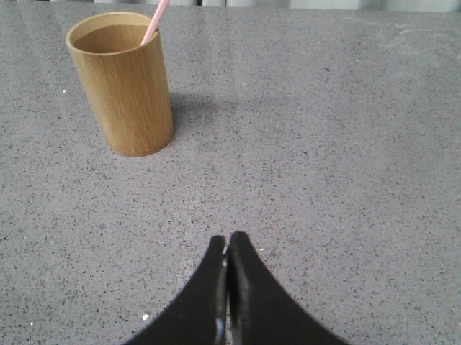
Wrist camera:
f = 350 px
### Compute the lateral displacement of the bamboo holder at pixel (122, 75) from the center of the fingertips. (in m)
Left by 0.097 m.

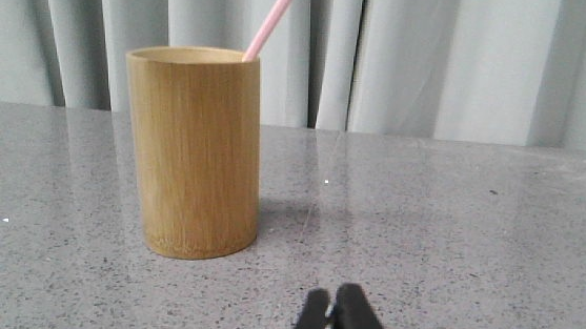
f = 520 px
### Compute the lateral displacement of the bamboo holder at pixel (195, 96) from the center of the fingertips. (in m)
Left by 0.085 m.

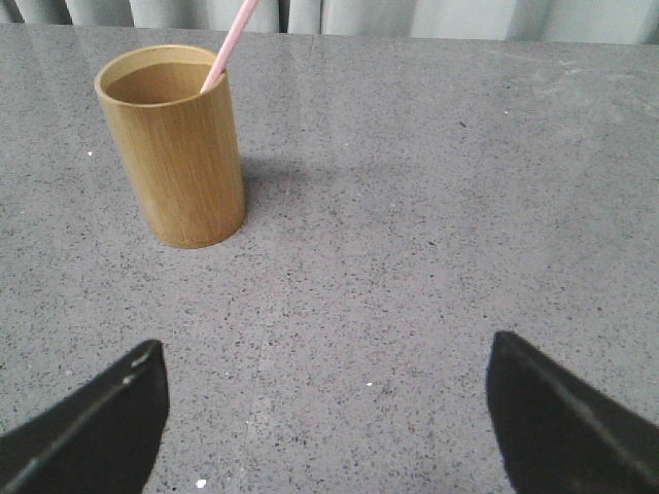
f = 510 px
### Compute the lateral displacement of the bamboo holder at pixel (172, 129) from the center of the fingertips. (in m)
Left by 0.099 m.

